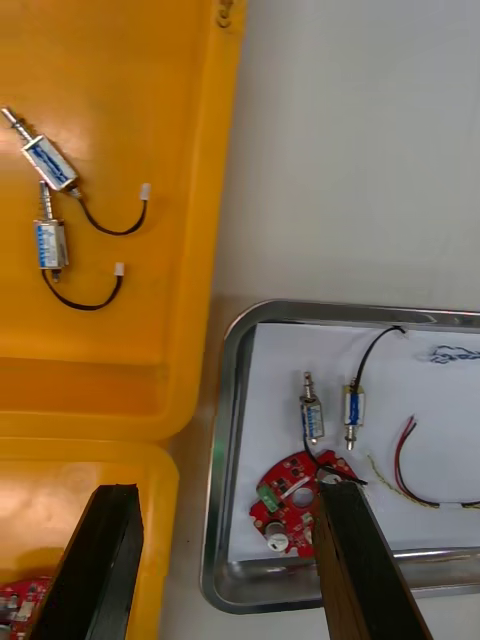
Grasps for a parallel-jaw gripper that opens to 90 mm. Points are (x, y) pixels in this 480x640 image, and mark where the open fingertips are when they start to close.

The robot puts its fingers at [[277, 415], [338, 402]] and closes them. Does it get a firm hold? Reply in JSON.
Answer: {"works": true}

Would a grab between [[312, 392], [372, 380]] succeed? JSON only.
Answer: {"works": false, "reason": "finger_hits_object"}

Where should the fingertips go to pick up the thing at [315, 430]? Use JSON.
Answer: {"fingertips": [[286, 414], [329, 403]]}

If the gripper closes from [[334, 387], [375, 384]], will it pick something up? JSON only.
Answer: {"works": false, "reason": "slips"}

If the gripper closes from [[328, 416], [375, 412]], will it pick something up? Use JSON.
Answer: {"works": true}

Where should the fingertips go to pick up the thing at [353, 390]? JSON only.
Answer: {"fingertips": [[329, 417], [375, 412]]}

